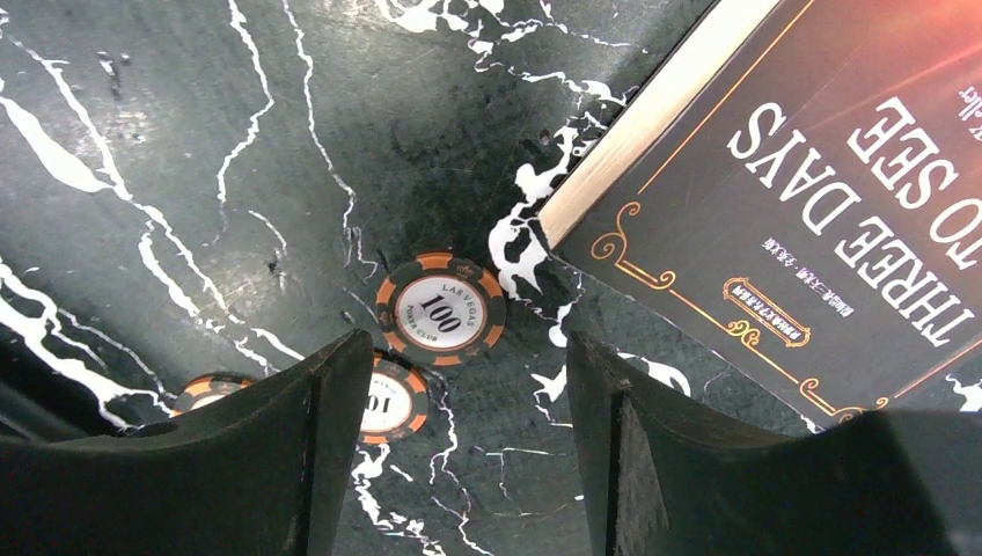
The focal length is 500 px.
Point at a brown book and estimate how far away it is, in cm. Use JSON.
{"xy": [768, 205], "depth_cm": 12.7}
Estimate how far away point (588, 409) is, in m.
0.12
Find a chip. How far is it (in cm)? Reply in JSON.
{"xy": [441, 298], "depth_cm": 15.4}
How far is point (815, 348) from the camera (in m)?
0.16
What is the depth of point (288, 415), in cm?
8.9
